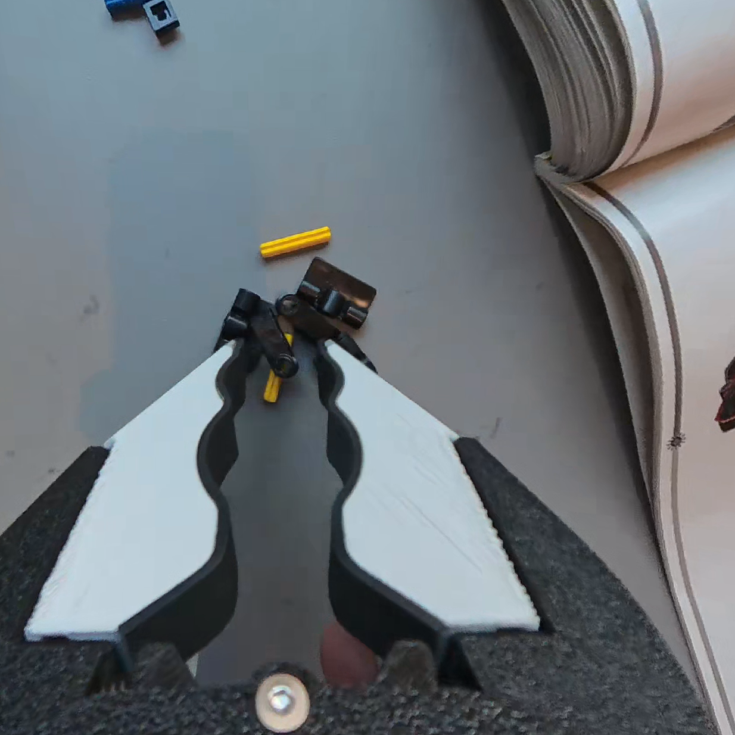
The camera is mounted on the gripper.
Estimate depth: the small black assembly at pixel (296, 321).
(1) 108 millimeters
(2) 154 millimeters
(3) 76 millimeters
2
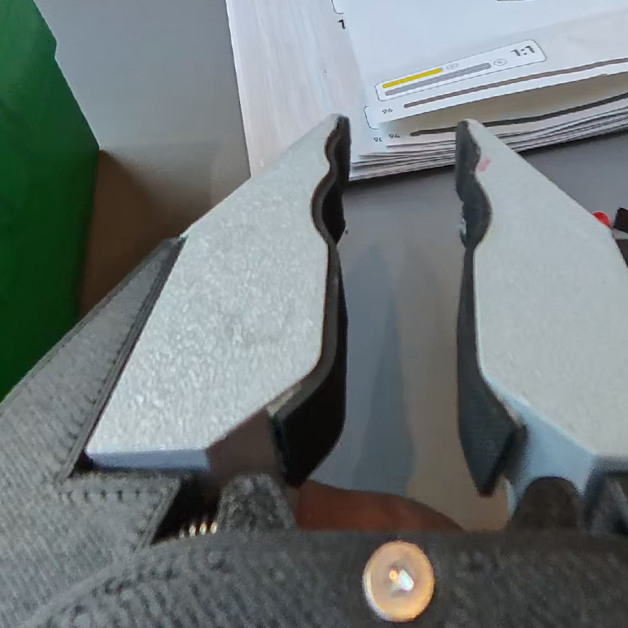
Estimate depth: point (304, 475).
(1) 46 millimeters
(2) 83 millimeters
2
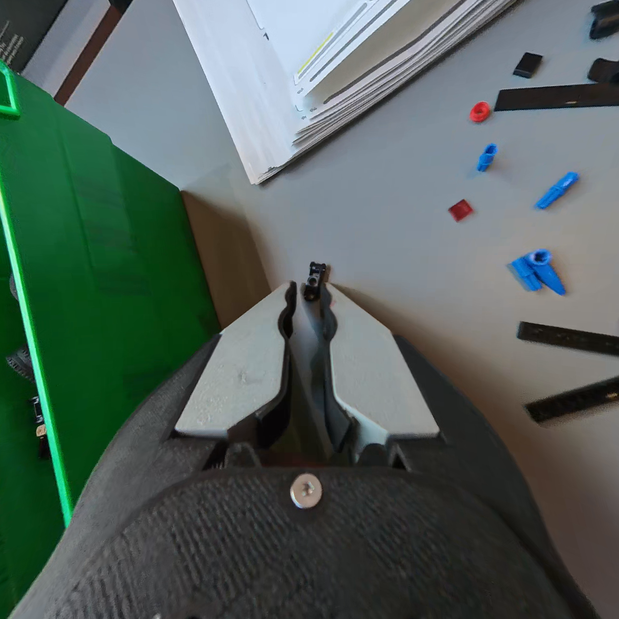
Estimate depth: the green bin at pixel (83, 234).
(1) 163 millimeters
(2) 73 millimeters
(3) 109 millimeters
3
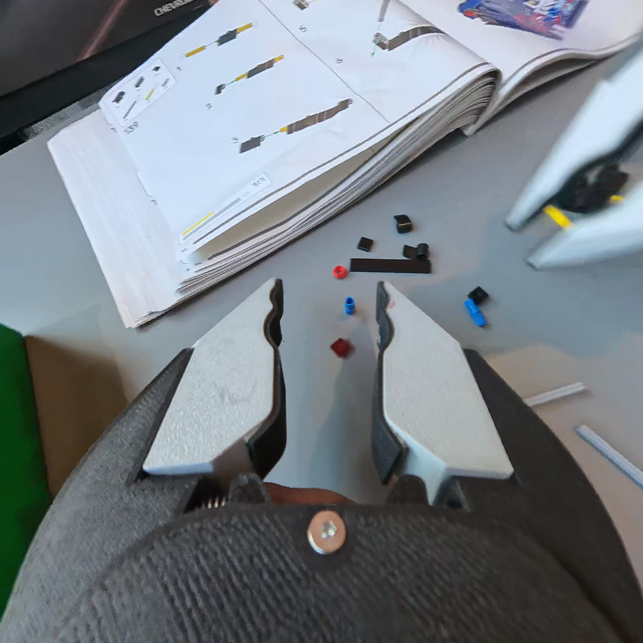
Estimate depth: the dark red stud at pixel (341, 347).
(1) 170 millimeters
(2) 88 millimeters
1
